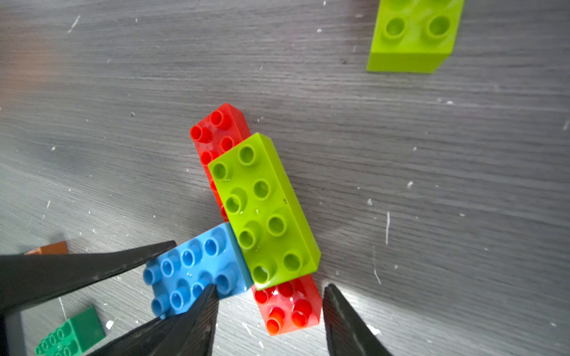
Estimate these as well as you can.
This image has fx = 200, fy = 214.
1. Would the lime brick at pixel x=413, y=33 survive a crop that discards everything to the right of the gripper? Answer in JSON.
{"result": "no"}
2. If a card slides sideways across the lens and the lime brick at pixel x=413, y=33 is still visible after the blue brick at pixel x=188, y=271 is hidden, which side did the card come from, right or left? Answer in JSON.
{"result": "left"}
3. Starting at the red brick at pixel x=288, y=308 and applying the offset to the blue brick at pixel x=188, y=271 twice, on which side of the blue brick at pixel x=188, y=271 do you land, right or left? Answer in JSON.
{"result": "left"}
4. If the photo is rotated 90 degrees clockwise, which ends up farther left: the red brick at pixel x=288, y=308 or the lime brick at pixel x=413, y=33? Answer in JSON.
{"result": "the red brick"}
